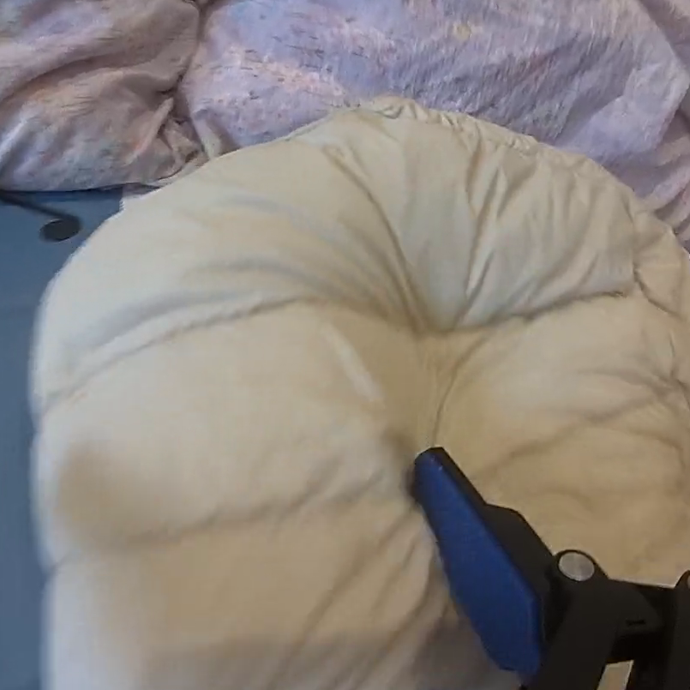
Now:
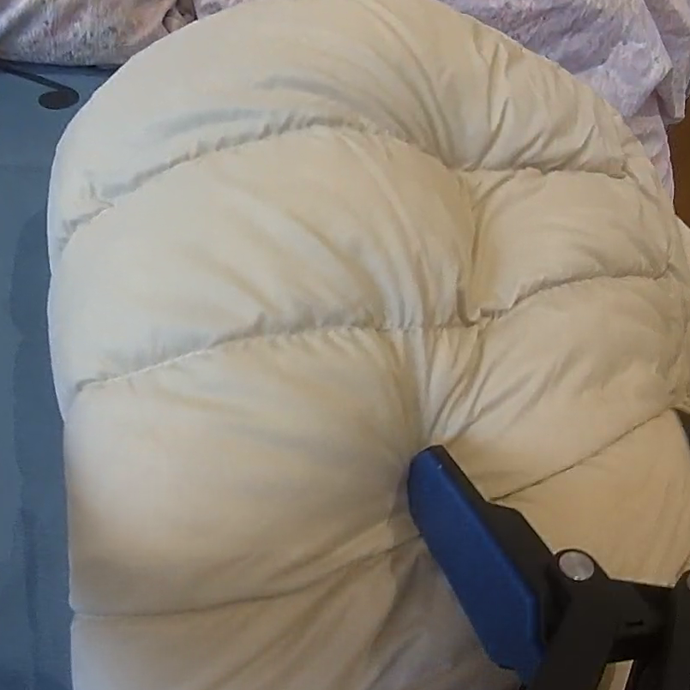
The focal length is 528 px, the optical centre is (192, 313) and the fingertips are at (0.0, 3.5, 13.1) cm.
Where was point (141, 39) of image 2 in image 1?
[138, 158]
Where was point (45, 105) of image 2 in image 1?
[48, 238]
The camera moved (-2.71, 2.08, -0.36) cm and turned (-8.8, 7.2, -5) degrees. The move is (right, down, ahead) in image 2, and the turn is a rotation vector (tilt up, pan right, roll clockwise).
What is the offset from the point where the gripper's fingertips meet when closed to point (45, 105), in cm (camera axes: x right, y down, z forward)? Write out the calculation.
Match in image 1: (48, 238)
Lens distortion: too large to triangulate
Depth by eye ≈ 25.3 cm
Right of the camera ≈ -7.7 cm
Down from the camera ≈ -10.8 cm
Offset = (right, down, depth) − fingertips = (-7.7, -10.8, 25.3) − (0.0, 3.5, 13.1) = (-7.7, -14.3, 12.2) cm
Would the fingertips close on that exact spot? no
